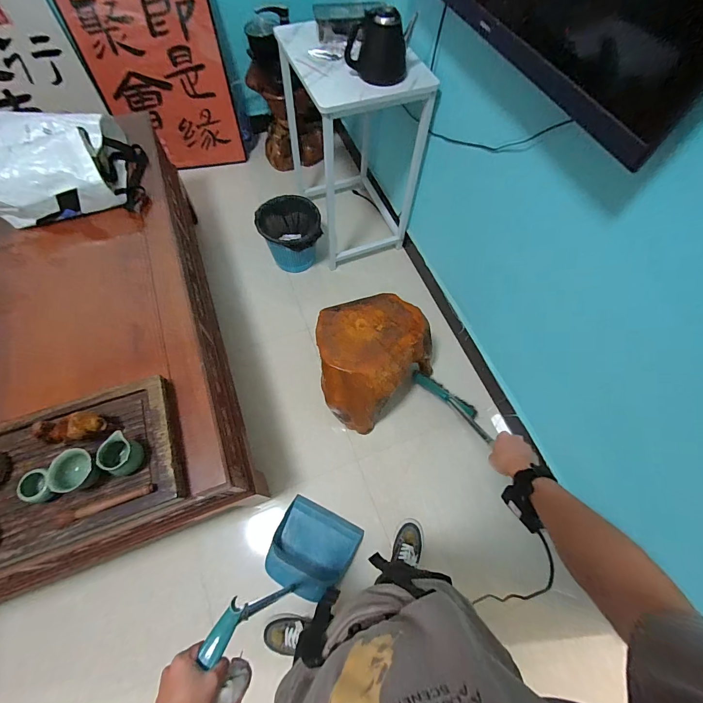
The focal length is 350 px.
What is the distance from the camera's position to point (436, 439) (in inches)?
53.39

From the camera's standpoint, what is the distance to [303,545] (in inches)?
44.51

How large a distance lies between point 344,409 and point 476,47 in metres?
1.098

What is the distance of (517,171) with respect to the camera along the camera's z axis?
0.952 metres

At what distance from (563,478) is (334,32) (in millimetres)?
1629

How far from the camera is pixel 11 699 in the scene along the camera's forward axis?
1035mm

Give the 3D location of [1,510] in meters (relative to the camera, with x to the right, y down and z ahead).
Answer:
(-0.705, 0.320, 0.696)

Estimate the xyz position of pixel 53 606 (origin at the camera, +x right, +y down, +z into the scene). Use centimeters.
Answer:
(-94.6, 80.8, 109.6)

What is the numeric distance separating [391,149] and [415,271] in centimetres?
53.6

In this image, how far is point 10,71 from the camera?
134.9cm

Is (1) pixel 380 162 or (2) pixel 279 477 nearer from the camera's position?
(2) pixel 279 477

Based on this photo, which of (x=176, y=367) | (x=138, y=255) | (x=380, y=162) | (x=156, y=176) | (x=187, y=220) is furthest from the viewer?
(x=380, y=162)

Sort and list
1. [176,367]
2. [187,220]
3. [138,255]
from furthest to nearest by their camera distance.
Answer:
[187,220] → [138,255] → [176,367]

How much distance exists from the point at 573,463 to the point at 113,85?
7.697ft

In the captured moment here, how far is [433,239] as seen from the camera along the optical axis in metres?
1.479

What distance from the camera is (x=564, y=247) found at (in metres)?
0.888

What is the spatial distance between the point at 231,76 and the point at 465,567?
7.825 ft

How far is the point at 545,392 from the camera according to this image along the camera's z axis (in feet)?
3.753

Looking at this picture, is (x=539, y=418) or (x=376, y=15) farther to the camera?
(x=539, y=418)

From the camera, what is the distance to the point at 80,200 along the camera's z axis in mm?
1037

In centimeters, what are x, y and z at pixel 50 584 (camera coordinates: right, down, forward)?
(-95.5, 73.9, 109.6)

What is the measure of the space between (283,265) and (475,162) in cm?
85.5

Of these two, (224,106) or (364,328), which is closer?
(364,328)
